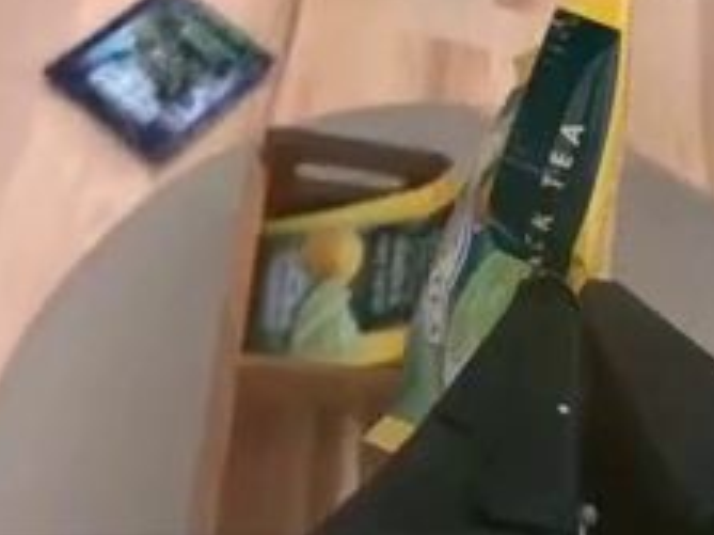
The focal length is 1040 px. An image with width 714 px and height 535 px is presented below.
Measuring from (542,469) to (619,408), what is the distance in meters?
0.014

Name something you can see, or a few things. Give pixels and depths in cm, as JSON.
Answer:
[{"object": "wooden tray", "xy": [308, 389], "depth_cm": 37.4}]

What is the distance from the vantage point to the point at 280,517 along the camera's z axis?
0.379 m

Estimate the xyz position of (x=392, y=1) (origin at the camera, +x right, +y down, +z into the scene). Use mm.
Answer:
(18, -129, 496)

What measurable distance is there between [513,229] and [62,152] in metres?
0.343

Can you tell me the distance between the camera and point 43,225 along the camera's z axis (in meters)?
0.416

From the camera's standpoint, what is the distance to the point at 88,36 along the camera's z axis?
1.481 ft

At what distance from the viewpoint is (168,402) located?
395mm

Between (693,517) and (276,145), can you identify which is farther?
(276,145)

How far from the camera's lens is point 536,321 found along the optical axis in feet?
0.304

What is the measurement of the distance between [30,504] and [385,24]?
0.257 metres

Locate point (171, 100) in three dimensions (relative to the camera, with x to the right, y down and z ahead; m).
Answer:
(-0.077, -0.071, 0.445)

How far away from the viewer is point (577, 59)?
0.388 feet

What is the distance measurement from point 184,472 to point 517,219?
0.288m

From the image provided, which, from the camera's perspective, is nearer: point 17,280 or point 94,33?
point 17,280

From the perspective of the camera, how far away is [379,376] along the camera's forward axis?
36.0 centimetres

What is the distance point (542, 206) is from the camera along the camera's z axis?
0.384ft

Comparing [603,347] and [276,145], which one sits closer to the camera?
[603,347]
